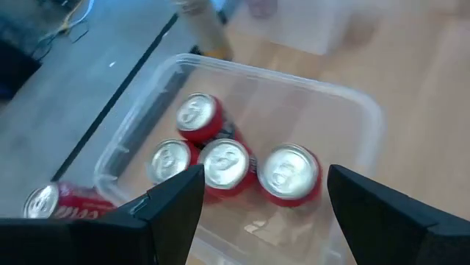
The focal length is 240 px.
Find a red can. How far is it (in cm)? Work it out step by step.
Position in the image: (204, 124)
Endpoints: (176, 120), (229, 118)
Apparent size = √((229 − 176)² + (120 − 118)²) = 53 px
Real size ≈ 6.5 cm
Distance from the camera = focal length × real size / apparent size = 240 × 6.5 / 53 = 29.4 cm
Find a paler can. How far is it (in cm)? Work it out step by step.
Position in the image: (228, 159)
Endpoints: (221, 139), (237, 194)
Apparent size = √((237 − 221)² + (194 − 139)²) = 57 px
Real size ≈ 6.0 cm
Distance from the camera = focal length × real size / apparent size = 240 × 6.0 / 57 = 25.3 cm
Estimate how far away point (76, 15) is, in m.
2.483
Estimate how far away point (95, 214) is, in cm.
33.8
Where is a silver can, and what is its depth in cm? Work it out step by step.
Position in the image: (175, 154)
Endpoints: (147, 170), (191, 145)
Apparent size = √((191 − 147)² + (170 − 145)²) = 51 px
Real size ≈ 5.7 cm
Distance from the camera = focal length × real size / apparent size = 240 × 5.7 / 51 = 26.8 cm
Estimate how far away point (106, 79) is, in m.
1.920
